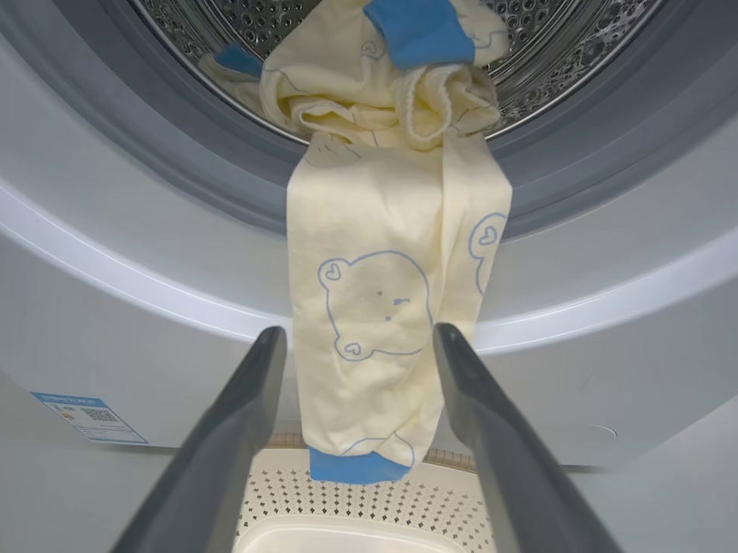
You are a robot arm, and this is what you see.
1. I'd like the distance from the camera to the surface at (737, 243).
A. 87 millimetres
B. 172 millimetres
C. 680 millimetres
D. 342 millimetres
B
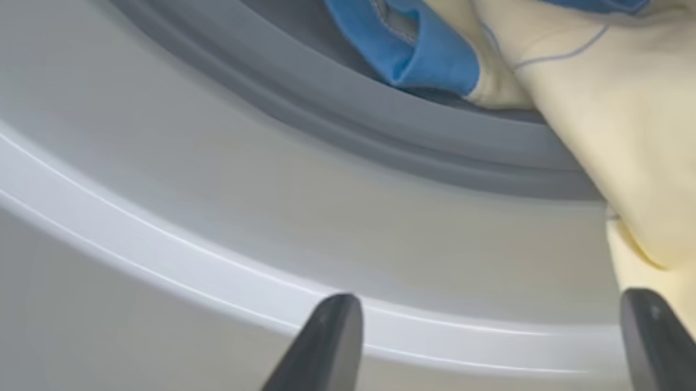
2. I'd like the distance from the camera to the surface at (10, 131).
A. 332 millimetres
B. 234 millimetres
B
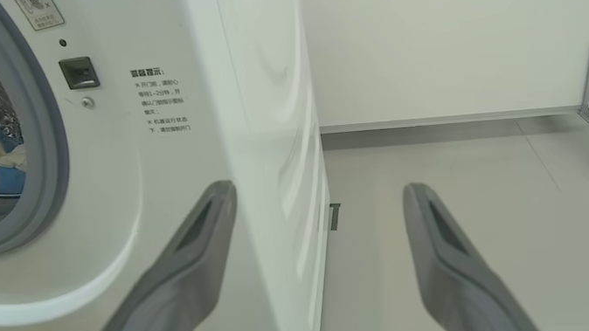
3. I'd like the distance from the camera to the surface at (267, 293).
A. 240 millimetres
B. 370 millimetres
B
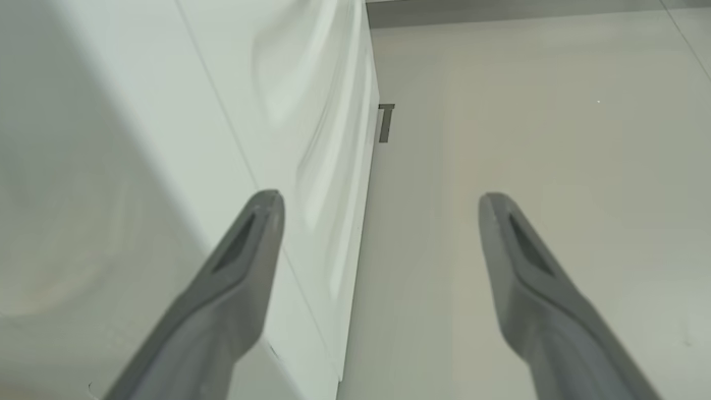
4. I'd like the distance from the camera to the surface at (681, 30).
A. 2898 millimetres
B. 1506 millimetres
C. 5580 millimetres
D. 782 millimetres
D
